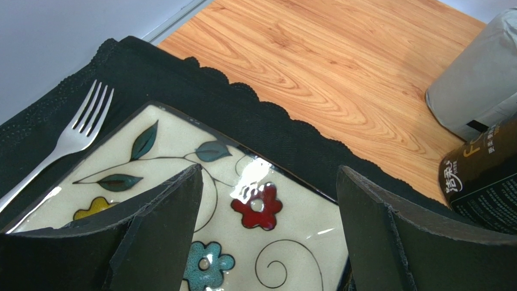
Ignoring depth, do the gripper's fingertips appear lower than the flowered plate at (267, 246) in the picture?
No.

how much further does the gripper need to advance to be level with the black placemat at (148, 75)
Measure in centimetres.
Around 13.7 cm.

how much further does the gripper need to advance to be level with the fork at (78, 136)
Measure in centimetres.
Around 6.9 cm.

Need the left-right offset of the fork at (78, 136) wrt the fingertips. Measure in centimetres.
16.2 cm left.

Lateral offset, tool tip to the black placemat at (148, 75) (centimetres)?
11.8 cm left.

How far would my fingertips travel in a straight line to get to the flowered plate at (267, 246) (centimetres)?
Around 8.7 cm.

